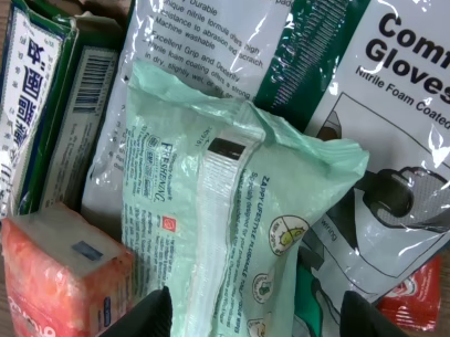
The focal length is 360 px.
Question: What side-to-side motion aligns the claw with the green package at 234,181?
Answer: 0.2 inches to the left

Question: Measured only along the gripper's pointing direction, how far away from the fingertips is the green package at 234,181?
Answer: 0.7 inches

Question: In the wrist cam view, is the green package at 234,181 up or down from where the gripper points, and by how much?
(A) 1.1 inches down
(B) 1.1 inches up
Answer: B

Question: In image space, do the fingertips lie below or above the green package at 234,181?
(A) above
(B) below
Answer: B

